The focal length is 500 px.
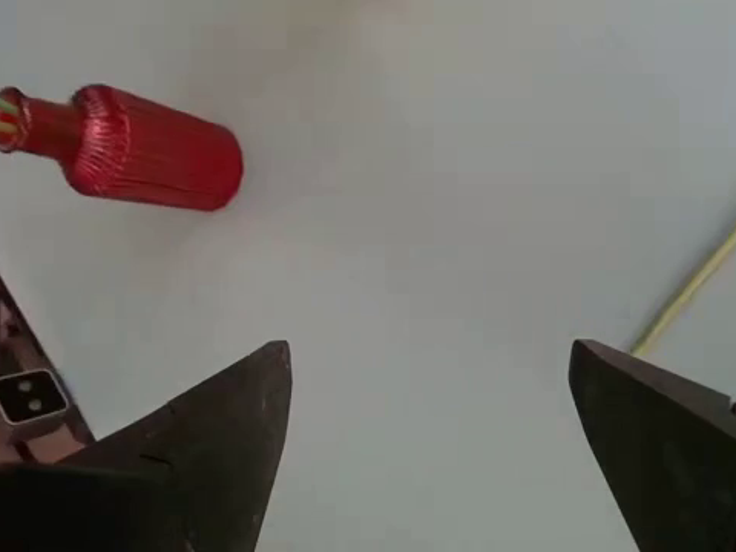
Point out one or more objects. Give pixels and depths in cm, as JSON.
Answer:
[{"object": "red vase", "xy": [140, 146], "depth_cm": 25.9}]

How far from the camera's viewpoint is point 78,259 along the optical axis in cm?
40.0

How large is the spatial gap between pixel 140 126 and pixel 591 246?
233 mm

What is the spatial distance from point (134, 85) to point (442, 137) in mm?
244

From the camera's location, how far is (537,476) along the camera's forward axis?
0.25 m

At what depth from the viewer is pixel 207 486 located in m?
0.07

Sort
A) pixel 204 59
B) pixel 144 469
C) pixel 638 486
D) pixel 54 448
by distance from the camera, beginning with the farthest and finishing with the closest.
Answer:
pixel 54 448 → pixel 204 59 → pixel 638 486 → pixel 144 469

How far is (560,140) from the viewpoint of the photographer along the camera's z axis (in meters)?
0.24

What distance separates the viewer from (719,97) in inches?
8.24

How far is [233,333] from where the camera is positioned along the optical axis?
0.33 metres

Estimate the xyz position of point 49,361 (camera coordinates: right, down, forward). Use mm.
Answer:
(-258, 69, 417)

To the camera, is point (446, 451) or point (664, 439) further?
point (446, 451)

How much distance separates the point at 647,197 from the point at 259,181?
0.731 ft

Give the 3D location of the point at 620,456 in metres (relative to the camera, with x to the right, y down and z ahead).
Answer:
(0.044, 0.032, 0.085)

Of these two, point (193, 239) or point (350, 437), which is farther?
point (193, 239)

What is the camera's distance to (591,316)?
23.5 centimetres

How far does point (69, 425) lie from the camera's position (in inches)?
15.36

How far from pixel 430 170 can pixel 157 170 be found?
14.7 cm
